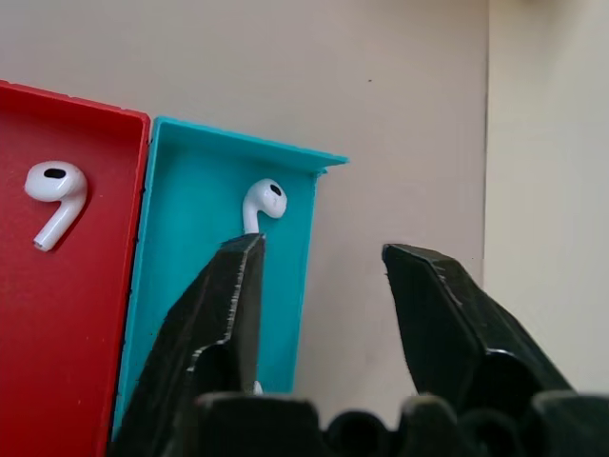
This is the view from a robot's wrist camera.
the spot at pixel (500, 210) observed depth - 9 in.
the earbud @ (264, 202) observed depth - 6 in.
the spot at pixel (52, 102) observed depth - 4 in.
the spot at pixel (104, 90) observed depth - 5 in.
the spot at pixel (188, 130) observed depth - 5 in.
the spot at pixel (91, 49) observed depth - 5 in.
